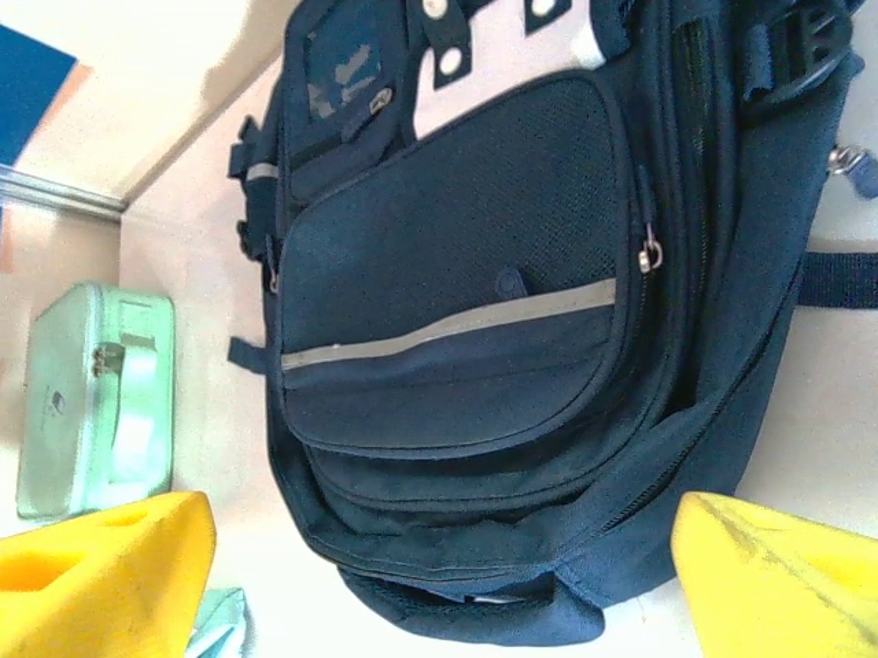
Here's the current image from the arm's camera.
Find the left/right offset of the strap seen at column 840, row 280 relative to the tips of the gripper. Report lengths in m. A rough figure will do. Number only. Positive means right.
0.16
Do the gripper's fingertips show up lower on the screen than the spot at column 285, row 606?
no
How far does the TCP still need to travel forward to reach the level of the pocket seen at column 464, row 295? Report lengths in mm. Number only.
158
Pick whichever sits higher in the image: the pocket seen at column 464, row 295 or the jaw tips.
the pocket seen at column 464, row 295
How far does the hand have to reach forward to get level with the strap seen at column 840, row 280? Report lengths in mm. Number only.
137
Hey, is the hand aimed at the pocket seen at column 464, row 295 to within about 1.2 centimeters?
no
